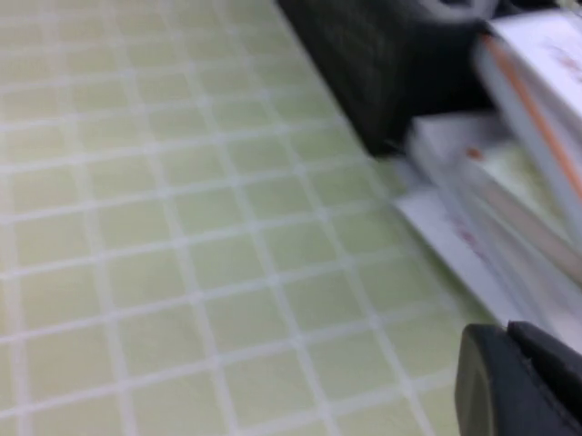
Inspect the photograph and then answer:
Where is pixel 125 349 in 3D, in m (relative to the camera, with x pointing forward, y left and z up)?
(0.300, 0.090, -0.068)

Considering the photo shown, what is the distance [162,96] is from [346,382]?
0.26 m

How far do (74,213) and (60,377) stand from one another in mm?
108

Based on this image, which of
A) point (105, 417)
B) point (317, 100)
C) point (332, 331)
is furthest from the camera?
point (317, 100)

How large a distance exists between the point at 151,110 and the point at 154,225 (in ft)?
0.35

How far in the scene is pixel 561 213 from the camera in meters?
0.29

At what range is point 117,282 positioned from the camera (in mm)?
324

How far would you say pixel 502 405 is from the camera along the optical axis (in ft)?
0.27

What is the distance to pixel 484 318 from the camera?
338mm

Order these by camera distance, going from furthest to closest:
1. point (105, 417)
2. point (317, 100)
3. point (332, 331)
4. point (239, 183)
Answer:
point (317, 100)
point (239, 183)
point (332, 331)
point (105, 417)

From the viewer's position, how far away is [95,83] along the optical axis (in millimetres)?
425

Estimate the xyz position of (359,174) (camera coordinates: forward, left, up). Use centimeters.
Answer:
(39.9, -4.8, 3.6)

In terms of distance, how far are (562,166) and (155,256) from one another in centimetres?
23.3

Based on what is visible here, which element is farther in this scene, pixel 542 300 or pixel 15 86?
pixel 15 86

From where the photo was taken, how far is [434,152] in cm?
35.8

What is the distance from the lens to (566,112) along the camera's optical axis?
0.30 metres

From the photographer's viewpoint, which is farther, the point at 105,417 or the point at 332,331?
the point at 332,331

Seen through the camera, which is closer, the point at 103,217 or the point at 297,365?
the point at 297,365

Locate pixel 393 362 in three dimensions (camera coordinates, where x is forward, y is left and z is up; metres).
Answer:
(0.313, -0.057, -0.079)

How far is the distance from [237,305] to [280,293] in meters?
0.03

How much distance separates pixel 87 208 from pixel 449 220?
22.9cm

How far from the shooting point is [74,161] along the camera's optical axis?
0.38 metres

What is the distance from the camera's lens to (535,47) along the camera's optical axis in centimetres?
31.8
